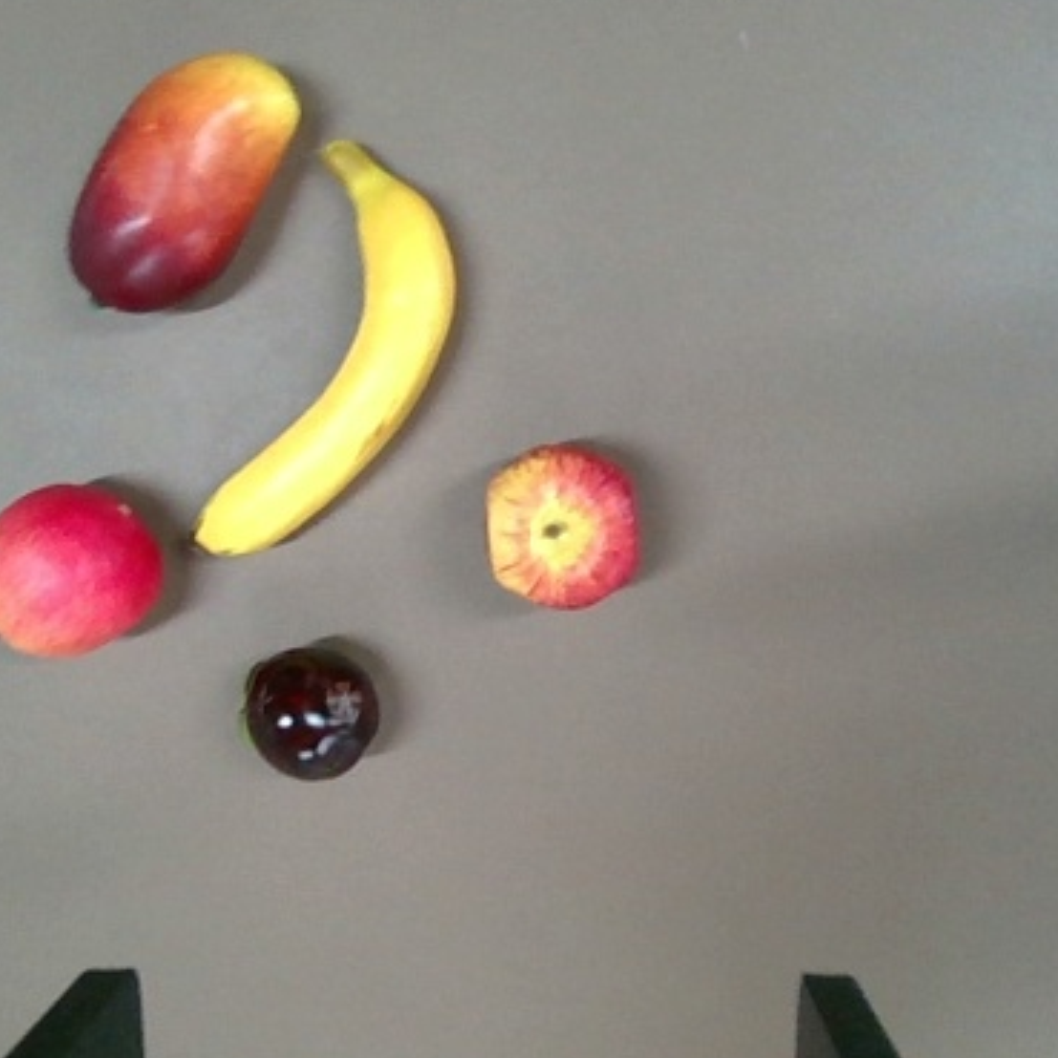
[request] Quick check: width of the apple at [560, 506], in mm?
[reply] 62 millimetres
